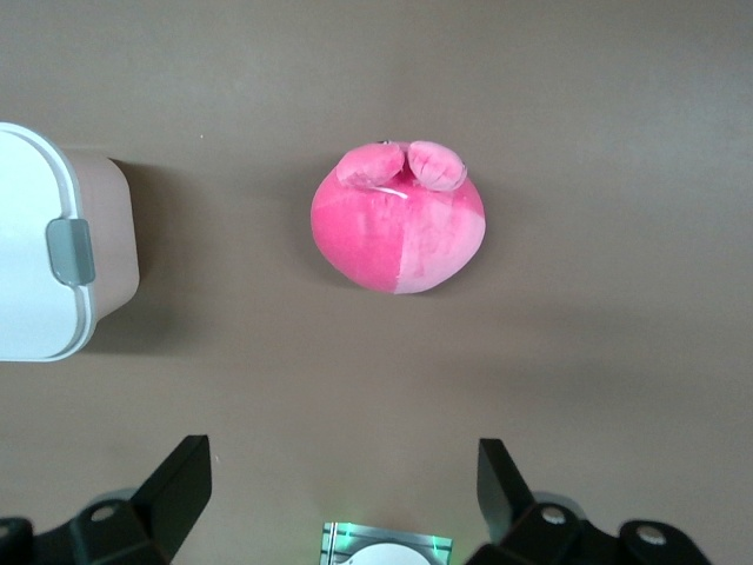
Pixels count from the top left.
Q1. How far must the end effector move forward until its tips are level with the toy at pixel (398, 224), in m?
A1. 0.280 metres.

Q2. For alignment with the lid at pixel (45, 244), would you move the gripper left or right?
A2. My answer: left.

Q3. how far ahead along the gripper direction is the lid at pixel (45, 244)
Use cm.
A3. The lid at pixel (45, 244): 28.0 centimetres.

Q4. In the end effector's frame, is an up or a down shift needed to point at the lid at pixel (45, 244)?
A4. Move the gripper up.

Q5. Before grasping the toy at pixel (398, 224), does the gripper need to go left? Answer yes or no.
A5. No

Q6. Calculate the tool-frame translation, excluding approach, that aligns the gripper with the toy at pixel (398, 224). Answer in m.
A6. It's 0.031 metres to the right and 0.085 metres up.

